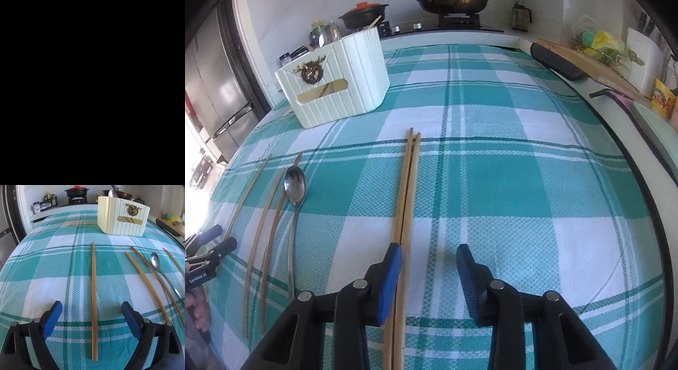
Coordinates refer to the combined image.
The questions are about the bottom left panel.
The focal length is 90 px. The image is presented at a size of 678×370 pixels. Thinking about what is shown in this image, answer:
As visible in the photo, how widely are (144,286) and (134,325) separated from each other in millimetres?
89

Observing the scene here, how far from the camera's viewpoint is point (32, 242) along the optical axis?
0.769ft

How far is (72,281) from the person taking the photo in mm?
141

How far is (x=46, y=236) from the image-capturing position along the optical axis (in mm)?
255

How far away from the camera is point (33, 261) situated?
17.5 centimetres

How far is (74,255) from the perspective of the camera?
0.603ft

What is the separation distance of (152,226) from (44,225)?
649mm

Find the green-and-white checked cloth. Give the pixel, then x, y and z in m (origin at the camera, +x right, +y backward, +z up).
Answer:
[49,264], at (-0.090, -0.166, 0.027)

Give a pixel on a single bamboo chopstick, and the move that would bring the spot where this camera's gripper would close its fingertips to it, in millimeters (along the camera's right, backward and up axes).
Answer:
(94, 298), offset (5, 7, 7)

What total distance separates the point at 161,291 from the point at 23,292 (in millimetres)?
259

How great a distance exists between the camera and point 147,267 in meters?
0.167

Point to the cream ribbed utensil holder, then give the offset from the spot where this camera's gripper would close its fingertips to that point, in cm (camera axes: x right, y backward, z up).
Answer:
(122, 219), offset (9.1, -7.9, 21.1)

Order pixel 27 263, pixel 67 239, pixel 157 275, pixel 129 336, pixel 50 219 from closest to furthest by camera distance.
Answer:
pixel 129 336, pixel 157 275, pixel 27 263, pixel 67 239, pixel 50 219

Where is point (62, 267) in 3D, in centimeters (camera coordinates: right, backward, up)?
(-5.6, -16.1, 1.8)

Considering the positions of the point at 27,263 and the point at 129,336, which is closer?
the point at 129,336

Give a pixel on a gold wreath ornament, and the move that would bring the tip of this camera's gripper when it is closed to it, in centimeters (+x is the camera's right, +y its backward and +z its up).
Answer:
(133, 209), offset (12.1, -4.9, 23.5)

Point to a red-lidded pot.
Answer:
(76,191)

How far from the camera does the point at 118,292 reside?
0.428 feet

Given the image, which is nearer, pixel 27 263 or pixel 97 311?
pixel 97 311

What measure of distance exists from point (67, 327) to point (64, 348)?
1.18 inches

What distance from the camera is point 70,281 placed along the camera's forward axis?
0.462ft

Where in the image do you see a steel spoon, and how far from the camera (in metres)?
[155,262], 0.160 metres

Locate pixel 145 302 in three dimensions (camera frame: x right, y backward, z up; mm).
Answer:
(86, -118, -40)
